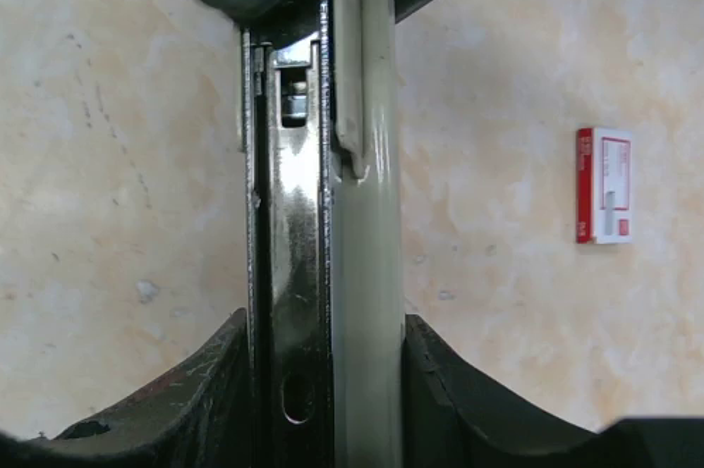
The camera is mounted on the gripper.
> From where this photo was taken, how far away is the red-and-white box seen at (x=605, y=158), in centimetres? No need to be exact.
Around 32 cm.
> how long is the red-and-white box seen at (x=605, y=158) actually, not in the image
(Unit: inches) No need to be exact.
Around 3 in.
